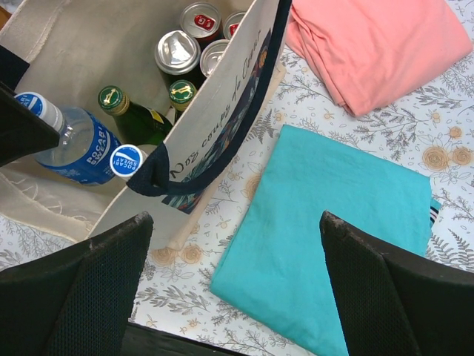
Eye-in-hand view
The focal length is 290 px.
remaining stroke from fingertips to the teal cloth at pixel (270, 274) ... 3.1 in
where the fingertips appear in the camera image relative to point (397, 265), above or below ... above
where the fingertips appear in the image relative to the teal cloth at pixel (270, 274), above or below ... above
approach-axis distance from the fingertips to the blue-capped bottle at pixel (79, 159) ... 3.9 in
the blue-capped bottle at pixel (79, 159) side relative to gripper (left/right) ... left
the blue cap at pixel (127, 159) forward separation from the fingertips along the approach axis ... 3.7 in
